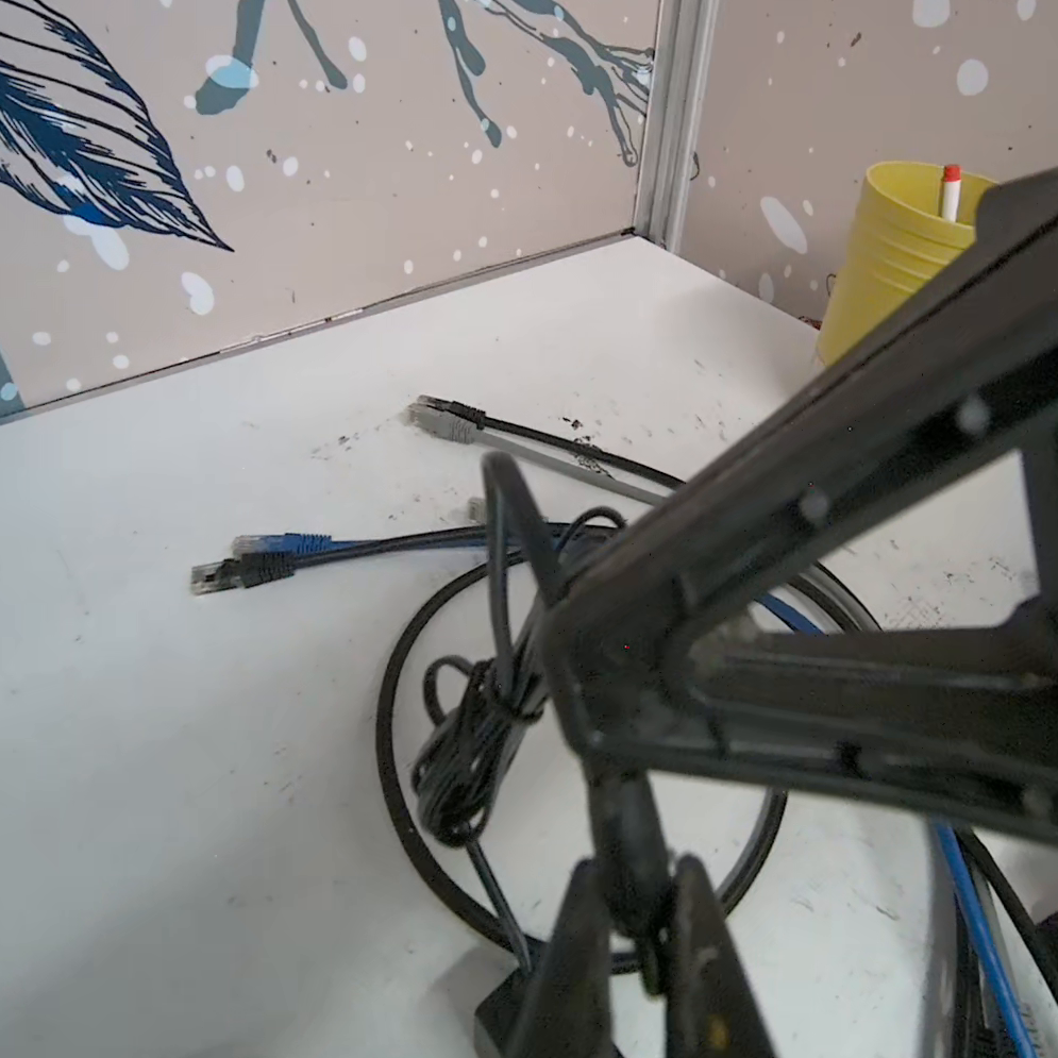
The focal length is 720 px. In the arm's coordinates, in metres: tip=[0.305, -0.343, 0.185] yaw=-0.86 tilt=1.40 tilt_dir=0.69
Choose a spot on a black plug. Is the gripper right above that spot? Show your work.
Black plug: pixel (628, 840)
Spot straight below the gripper: (627, 892)
Offset right in the image: about -0.001 m
Offset up in the image: about 0.000 m
Image right, in the arm's axes = (cos(yaw), sin(yaw)) = (cos(-0.86), sin(-0.86)) = (0.652, -0.758)
Image up, in the arm's axes = (-sin(yaw), cos(yaw)) = (0.758, 0.652)
Move = offset right * image right + offset up * image up = -0.001 * (0.652, -0.758) + 0.000 * (0.758, 0.652) = (-0.001, 0.001) m
Target = tip + move = (0.305, -0.343) + (-0.001, 0.001) = (0.304, -0.342) m
Distance to move = sqrt((-0.001)^2 + 0.001^2) = 0.001 m
Lined up (within 0.02 m)? 0.001 < 0.02, so yes
